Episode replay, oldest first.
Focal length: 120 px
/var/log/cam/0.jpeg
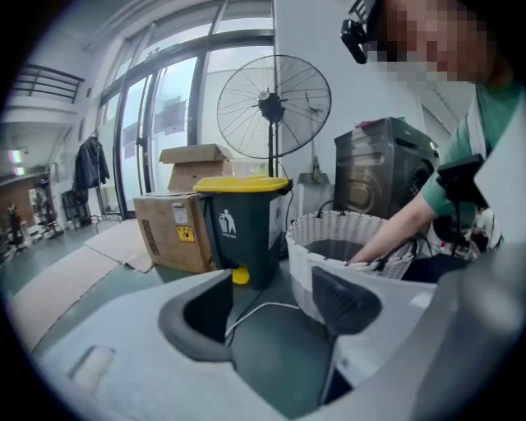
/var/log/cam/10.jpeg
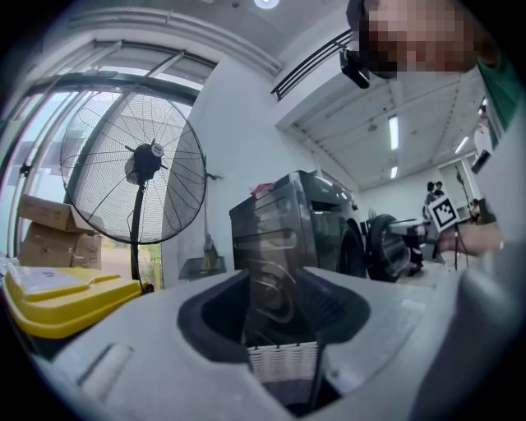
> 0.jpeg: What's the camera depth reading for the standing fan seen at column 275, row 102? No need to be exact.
653 millimetres.
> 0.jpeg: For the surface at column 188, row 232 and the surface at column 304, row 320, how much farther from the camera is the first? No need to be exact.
150 millimetres.
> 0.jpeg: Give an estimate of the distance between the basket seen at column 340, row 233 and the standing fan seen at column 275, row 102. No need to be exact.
858 millimetres.
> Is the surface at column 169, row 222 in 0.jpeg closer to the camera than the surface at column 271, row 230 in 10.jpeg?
No.
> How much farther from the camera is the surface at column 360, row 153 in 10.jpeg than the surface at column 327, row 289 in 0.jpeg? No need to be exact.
2734 millimetres.
